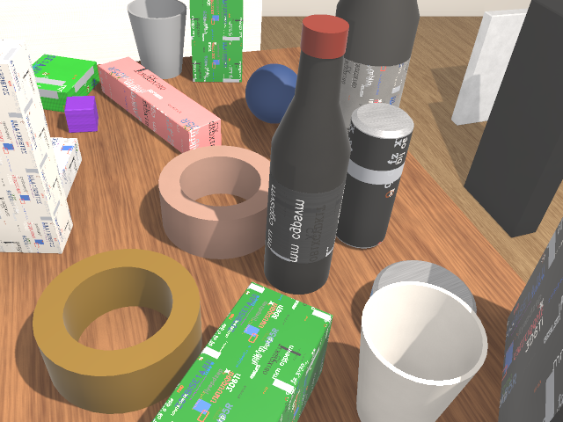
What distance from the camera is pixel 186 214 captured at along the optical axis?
474 millimetres

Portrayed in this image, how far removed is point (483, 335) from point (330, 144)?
0.161 m

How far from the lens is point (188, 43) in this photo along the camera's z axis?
3.655 ft

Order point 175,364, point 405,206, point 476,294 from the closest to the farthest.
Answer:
point 175,364 → point 476,294 → point 405,206

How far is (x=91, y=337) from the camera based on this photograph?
1.413 feet

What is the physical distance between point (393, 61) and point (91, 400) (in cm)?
36.8

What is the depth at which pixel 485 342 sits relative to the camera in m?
0.330

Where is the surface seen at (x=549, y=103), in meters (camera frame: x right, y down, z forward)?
(0.798, -0.321, 1.597)

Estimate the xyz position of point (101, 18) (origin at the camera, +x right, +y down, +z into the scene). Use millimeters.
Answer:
(-337, -360, 1027)

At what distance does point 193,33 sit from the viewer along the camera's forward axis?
703 millimetres

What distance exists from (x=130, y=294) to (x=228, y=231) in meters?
0.097

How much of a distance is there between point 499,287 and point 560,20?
4.317ft

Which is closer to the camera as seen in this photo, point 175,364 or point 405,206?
point 175,364

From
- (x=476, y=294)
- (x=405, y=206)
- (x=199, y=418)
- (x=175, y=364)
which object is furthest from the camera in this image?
(x=405, y=206)

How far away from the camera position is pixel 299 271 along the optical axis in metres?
0.456

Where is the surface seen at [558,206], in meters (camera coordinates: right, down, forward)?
(1.040, -0.018, 2.013)

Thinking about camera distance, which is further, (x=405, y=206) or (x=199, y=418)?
(x=405, y=206)

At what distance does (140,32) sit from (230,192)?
0.277 metres

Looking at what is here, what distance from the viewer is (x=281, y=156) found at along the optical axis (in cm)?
39.2

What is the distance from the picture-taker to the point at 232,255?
0.501 m

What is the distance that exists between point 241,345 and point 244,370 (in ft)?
0.059

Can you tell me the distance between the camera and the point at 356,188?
18.76 inches
